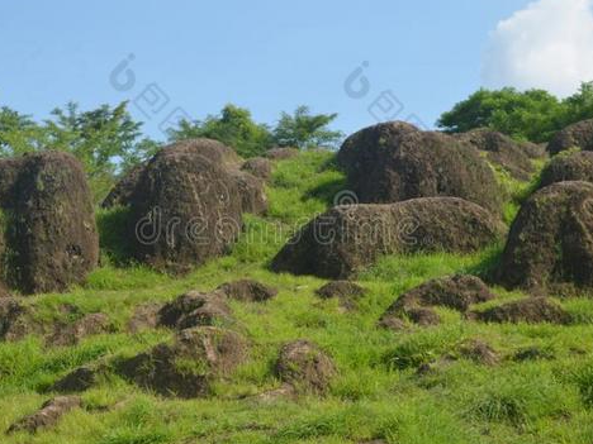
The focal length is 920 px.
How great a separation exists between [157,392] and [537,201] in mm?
7398

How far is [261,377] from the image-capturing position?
35.5 feet

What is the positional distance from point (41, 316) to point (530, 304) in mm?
7418

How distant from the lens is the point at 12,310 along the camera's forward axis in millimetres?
14302

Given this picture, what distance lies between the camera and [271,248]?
19491mm

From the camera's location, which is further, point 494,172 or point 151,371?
point 494,172

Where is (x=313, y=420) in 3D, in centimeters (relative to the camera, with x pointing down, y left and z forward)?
(193, -17, 893)

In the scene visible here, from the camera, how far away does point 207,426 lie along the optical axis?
9.11 metres

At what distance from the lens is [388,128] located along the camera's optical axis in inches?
892

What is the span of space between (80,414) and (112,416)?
40 centimetres

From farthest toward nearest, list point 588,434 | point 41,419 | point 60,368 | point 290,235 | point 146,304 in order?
1. point 290,235
2. point 146,304
3. point 60,368
4. point 41,419
5. point 588,434

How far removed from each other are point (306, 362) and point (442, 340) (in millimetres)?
1822

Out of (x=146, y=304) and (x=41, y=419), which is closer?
(x=41, y=419)

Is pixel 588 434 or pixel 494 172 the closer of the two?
pixel 588 434

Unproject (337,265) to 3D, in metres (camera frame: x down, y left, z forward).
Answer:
(0.78, -0.74, 16.65)

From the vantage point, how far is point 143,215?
19.1 meters

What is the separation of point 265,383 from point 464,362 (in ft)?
7.54

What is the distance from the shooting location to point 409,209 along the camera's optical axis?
17718 mm

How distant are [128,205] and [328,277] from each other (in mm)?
6404

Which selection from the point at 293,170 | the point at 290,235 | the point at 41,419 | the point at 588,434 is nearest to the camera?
the point at 588,434

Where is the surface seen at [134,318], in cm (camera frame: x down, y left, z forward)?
(146, 245, 1393)

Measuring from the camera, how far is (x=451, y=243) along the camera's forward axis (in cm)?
1754

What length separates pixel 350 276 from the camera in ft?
53.8
